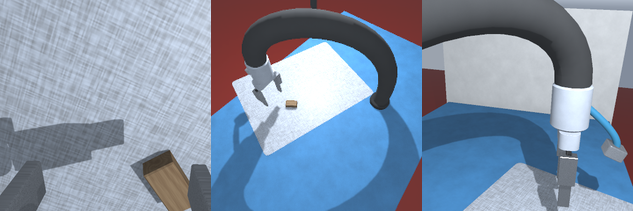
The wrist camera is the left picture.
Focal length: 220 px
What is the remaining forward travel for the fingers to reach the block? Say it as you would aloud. Five centimetres.
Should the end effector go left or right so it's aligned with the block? Right.
